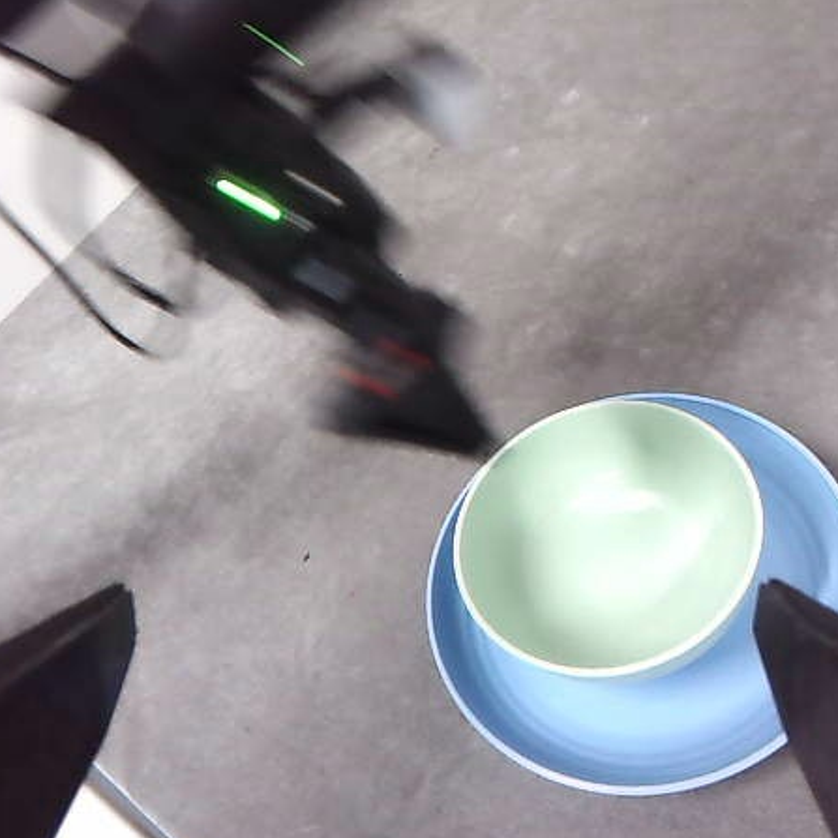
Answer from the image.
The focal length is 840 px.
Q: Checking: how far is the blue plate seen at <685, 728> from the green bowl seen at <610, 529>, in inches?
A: 4 in
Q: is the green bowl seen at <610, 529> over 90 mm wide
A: Yes
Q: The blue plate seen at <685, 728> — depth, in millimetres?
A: 359 mm from the camera.
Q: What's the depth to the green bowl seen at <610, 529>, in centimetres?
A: The camera is 43 cm from the green bowl seen at <610, 529>.
